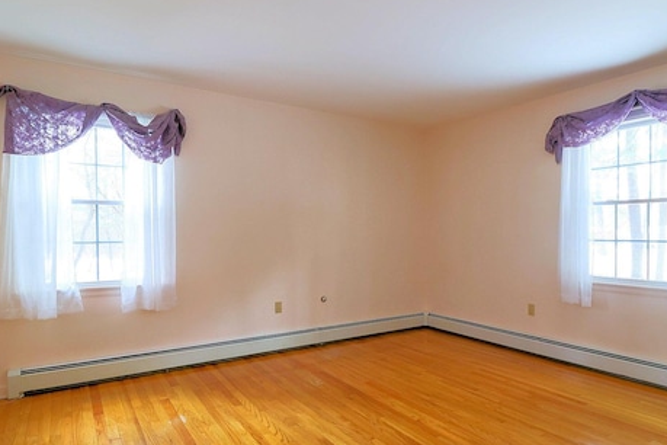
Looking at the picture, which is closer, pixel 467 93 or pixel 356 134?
pixel 467 93

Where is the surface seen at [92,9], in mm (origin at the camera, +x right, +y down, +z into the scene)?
(-1393, -1234, 2663)

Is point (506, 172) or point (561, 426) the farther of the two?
point (506, 172)

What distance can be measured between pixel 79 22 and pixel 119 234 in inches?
63.2

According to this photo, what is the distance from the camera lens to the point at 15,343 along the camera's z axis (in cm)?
329

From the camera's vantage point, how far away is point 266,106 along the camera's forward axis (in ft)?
14.4

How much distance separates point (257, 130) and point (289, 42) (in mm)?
1440

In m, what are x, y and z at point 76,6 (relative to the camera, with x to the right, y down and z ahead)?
(-1.47, -1.23, 2.64)

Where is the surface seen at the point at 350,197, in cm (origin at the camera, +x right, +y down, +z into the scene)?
(22, -29, 490)

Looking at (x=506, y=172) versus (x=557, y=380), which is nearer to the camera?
(x=557, y=380)

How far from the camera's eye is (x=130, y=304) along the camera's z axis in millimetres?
3616

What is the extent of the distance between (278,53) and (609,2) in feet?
6.98

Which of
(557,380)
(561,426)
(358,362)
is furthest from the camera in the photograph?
(358,362)

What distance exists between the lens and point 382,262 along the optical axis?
5.11m

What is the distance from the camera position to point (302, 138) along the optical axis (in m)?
4.60

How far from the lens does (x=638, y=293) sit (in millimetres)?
3250

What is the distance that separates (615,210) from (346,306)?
286 centimetres

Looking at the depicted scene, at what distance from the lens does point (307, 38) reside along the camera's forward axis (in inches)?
115

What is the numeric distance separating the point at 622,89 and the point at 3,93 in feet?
15.7

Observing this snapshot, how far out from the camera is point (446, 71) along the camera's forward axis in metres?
3.44

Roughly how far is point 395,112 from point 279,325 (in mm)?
2632

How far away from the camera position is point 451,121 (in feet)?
16.6

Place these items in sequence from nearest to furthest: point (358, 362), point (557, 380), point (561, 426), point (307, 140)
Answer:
point (561, 426) → point (557, 380) → point (358, 362) → point (307, 140)
